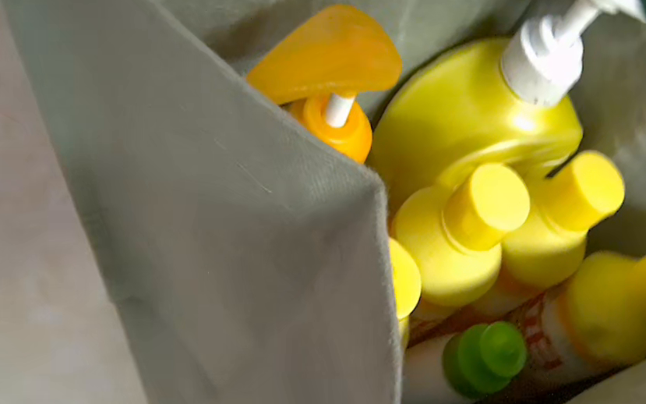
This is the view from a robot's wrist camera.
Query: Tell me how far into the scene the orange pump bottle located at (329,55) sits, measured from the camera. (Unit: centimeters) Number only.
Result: 17.5
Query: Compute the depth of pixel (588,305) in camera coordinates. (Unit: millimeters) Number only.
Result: 235
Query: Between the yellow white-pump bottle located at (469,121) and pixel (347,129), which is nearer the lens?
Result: pixel (347,129)
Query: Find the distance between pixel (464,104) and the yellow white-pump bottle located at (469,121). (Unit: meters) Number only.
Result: 0.009
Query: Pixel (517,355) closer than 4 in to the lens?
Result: no
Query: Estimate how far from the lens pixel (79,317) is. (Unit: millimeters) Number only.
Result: 370
